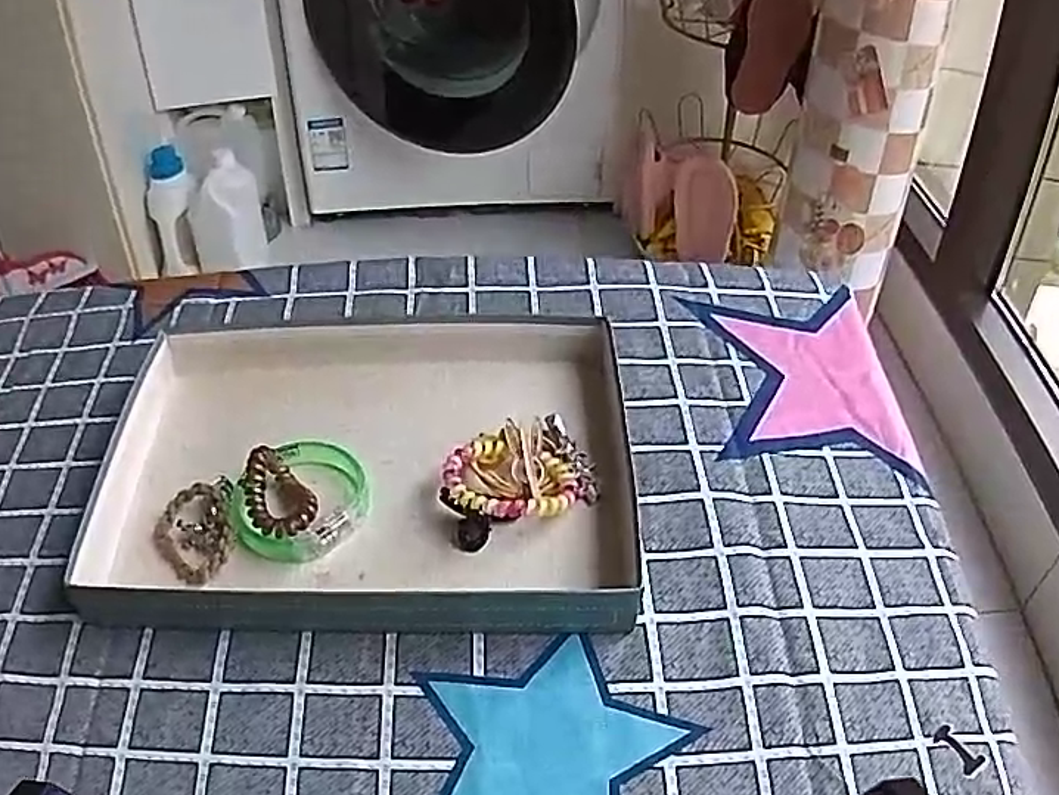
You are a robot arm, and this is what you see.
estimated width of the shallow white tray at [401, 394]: 30.3 cm
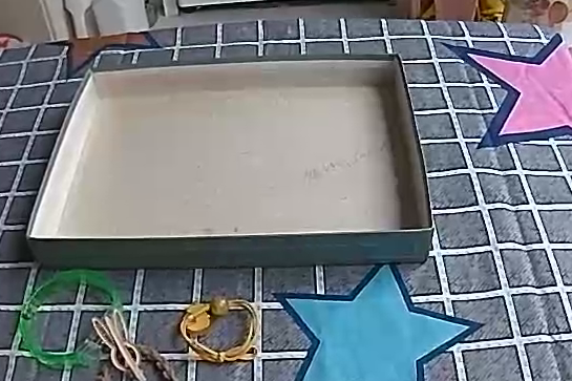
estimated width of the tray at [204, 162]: 30.4 cm
